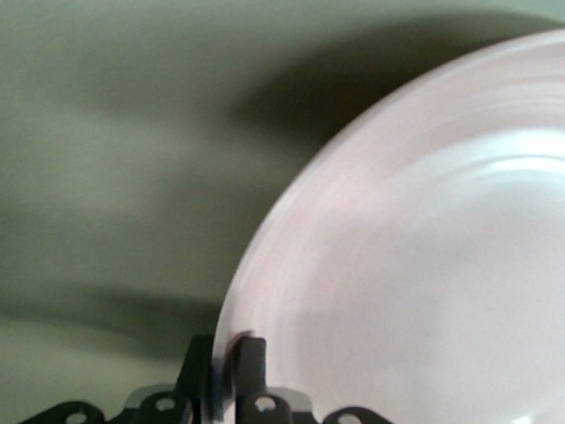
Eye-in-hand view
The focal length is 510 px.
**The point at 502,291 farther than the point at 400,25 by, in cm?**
4.0 centimeters.

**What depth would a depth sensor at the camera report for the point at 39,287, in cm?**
16.7 centimeters.

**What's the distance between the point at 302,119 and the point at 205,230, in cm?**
4.7 centimeters.

